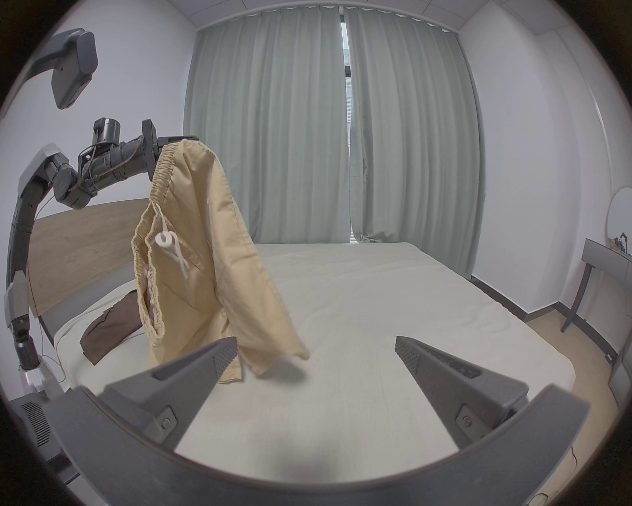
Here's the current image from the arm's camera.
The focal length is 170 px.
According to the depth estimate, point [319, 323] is 20 inches from the camera.
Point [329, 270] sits 35 inches from the camera.
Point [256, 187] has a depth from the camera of 54 inches.
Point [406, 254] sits 45 inches from the camera.
